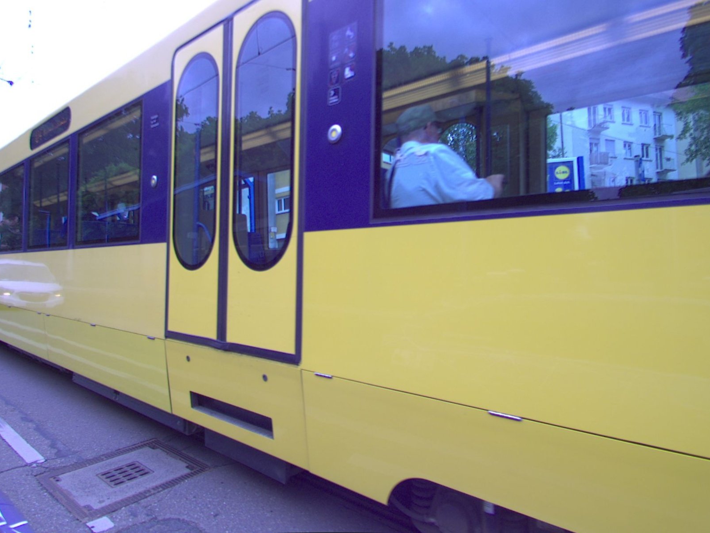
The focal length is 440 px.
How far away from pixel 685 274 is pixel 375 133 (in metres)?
1.24

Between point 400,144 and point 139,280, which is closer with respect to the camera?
point 400,144

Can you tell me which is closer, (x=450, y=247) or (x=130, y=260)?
(x=450, y=247)

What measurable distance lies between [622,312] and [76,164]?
5014 mm

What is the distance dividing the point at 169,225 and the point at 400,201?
1947 mm

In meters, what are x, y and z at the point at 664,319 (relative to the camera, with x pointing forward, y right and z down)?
(1.35, 0.91, 0.15)

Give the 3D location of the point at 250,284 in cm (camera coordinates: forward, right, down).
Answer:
(242, -58, 10)

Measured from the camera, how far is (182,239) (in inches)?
129

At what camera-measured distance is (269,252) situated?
89.5 inches

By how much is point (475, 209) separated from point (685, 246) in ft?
2.13

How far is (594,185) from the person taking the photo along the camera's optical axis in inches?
58.1

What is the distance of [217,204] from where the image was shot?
110 inches

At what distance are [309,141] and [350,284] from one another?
2.27ft

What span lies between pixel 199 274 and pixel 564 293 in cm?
226

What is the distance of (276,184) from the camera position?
2217mm

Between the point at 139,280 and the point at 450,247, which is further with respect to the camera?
the point at 139,280

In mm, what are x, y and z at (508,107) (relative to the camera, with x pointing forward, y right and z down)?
(1621, 549, -557)

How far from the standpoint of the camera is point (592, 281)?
1469mm

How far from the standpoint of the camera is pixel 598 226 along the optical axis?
150 cm

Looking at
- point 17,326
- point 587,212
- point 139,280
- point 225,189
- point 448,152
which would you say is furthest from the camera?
point 17,326

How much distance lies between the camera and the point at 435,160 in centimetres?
184

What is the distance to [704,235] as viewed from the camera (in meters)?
1.33

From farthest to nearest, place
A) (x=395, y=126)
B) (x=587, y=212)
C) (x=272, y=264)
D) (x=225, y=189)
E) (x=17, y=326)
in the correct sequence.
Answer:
(x=17, y=326) → (x=225, y=189) → (x=272, y=264) → (x=395, y=126) → (x=587, y=212)
